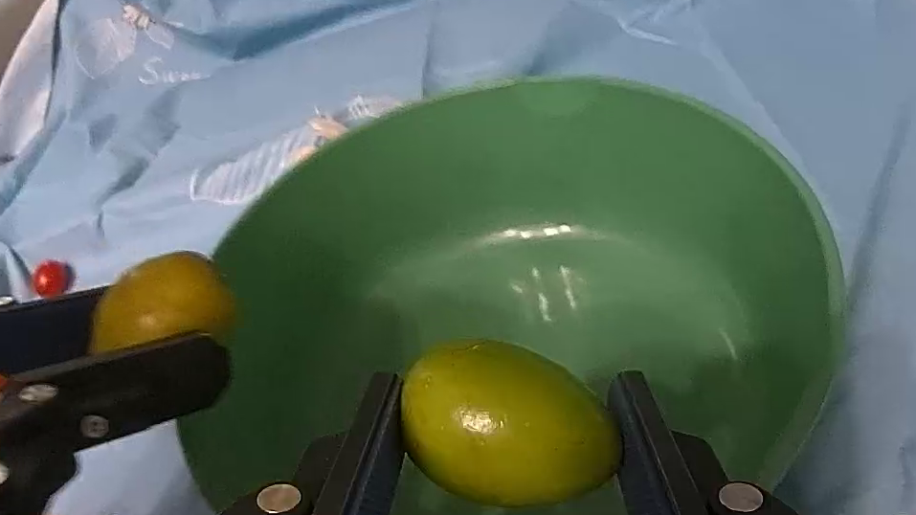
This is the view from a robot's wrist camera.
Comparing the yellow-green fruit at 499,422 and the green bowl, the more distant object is the green bowl.
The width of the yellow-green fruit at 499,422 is 0.039 m.
